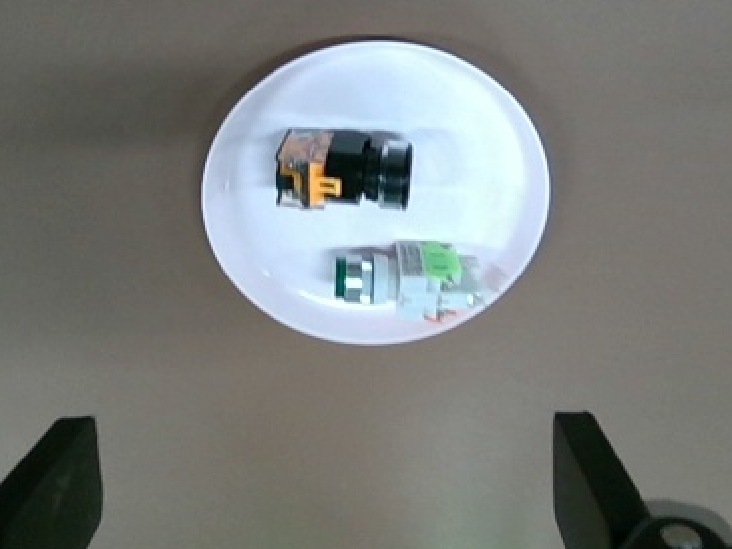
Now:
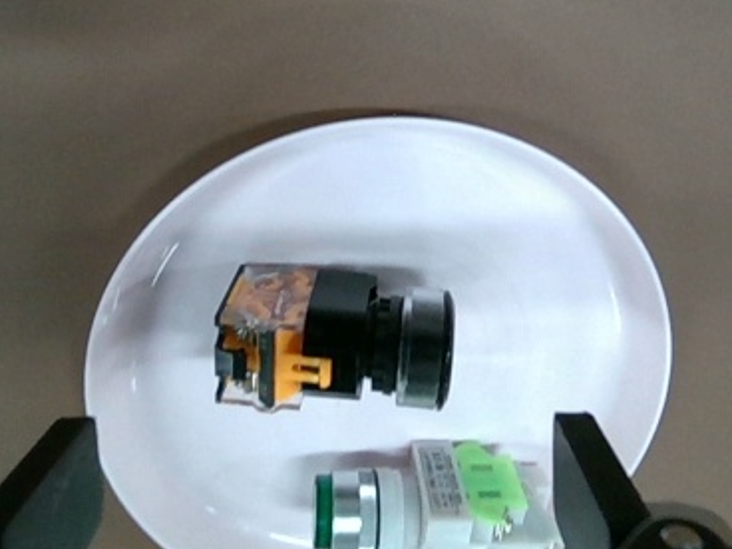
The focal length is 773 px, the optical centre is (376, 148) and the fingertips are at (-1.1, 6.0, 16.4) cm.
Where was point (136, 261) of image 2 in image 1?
[229, 126]
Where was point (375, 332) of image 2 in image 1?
[366, 165]
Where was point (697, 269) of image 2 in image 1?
[567, 135]
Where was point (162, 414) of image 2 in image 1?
[244, 218]
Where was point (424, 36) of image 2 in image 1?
out of view
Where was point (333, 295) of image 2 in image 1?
[343, 145]
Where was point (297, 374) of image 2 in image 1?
[322, 188]
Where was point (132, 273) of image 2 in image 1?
[227, 133]
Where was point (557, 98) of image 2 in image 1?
[480, 29]
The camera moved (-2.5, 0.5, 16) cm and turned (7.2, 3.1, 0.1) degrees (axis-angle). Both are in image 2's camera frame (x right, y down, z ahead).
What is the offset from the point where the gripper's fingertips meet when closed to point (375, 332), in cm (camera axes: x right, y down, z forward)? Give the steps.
Match in image 1: (366, 165)
Lens distortion: small
Corrected for the turn = (366, 165) rotated by (-7.2, -3.1, -0.1) degrees = (324, 263)
Shift in y = 263 - 332 = -69 px
Pixels from centre = 263 - 148 = 115 px
Depth = (focal length × move down - pixels from centre × move ahead) / shift = (773 × 0.5 - 115 × 16) / (-69) = (386.5 - 1840) / (-69) = -1453.5 / (-69) = 21.1 cm
Right of the camera = (x - centre x) × depth / focal length = (375 - 376) × 21.1 / 773 = 0.0 cm
Down from the camera = (y - centre y) × depth / focal length = (332 - 148) × 21.1 / 773 = 5.0 cm
Offset = (right, down, depth) - fingertips = (0.0, 5.0, 21.1) - (-1.1, 6.0, 16.4) = (1.1, -1.0, 4.7) cm
If I closed now, would that point be between the fingertips? no
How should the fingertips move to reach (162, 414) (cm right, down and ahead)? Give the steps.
Match in image 1: (244, 218)
Lens distortion: small
Corrected for the turn = (244, 218) rotated by (-7.2, -3.1, -0.1) degrees = (198, 319)
Shift in y = 319 - 414 = -95 px
Pixels from centre = 319 - 148 = 171 px
Depth = (focal length × move down - pixels from centre × move ahead) / shift = (773 × 0.5 - 171 × 16) / (-95) = (386.5 - 2736) / (-95) = -2349.5 / (-95) = 24.7 cm
Right of the camera = (x - centre x) × depth / focal length = (162 - 376) × 24.7 / 773 = -6.8 cm
Down from the camera = (y - centre y) × depth / focal length = (414 - 148) × 24.7 / 773 = 8.5 cm
Offset = (right, down, depth) - fingertips = (-6.8, 8.5, 24.7) - (-1.1, 6.0, 16.4) = (-5.7, 2.5, 8.3) cm
If I closed now, would that point be between the fingertips? no
